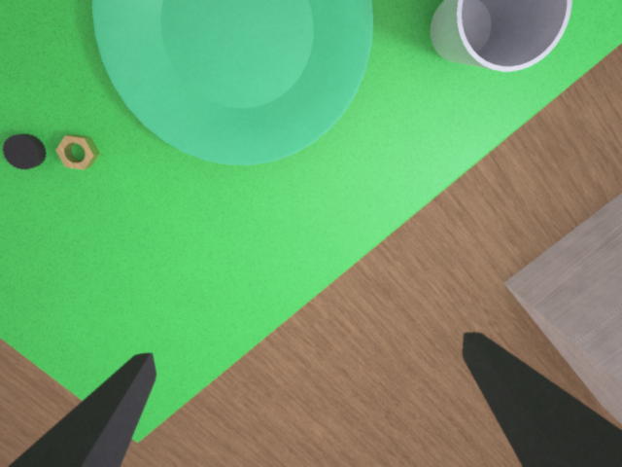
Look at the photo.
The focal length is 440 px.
range to the nut at (69, 156) - 366 millimeters
farther item, point (25, 406) vs the plate at (235, 70) - Point (25, 406)
distance camera to the cap at (24, 151) - 358 millimeters
